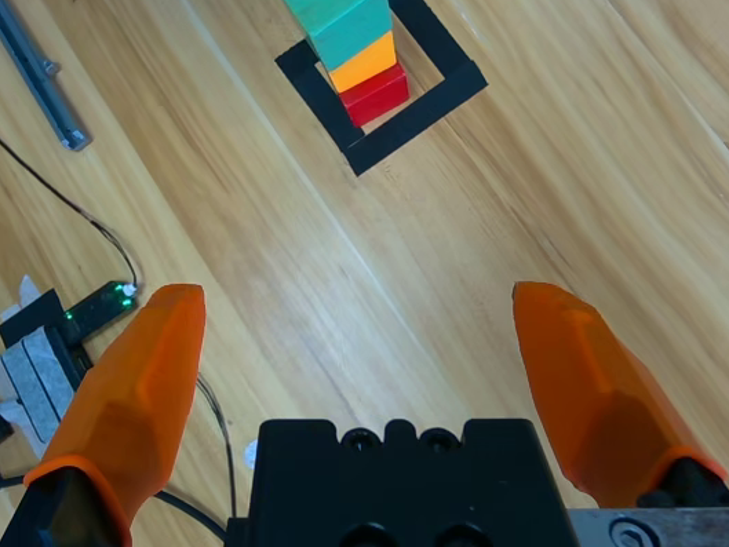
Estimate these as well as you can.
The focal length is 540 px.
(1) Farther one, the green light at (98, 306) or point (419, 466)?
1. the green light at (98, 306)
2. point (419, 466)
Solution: 1. the green light at (98, 306)
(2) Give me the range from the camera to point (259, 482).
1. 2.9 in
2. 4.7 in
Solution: 1. 2.9 in
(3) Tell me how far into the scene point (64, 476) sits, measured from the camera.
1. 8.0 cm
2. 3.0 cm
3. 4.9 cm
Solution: 1. 8.0 cm
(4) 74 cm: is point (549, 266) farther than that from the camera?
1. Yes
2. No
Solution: 2. No
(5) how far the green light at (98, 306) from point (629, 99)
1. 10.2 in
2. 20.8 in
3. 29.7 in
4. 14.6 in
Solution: 4. 14.6 in
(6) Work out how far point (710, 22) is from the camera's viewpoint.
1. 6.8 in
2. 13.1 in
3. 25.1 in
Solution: 2. 13.1 in
